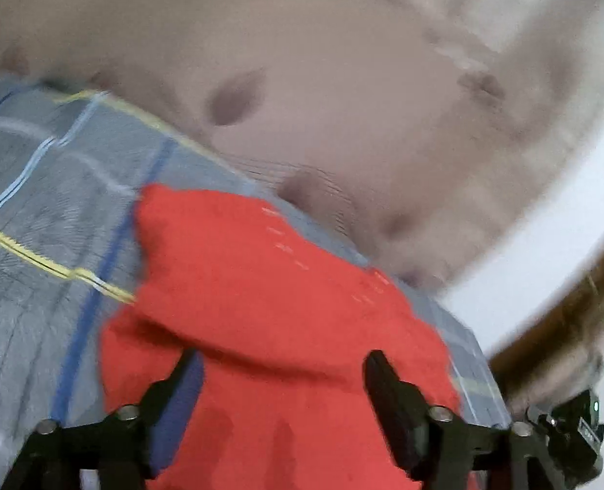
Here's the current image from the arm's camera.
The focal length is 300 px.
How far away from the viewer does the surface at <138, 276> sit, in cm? 17.8cm
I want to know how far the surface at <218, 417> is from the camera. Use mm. 137mm
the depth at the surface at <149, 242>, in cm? 18.9cm
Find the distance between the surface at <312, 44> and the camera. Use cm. 26.8cm
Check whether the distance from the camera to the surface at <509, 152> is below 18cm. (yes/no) No
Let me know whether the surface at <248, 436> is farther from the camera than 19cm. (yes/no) No
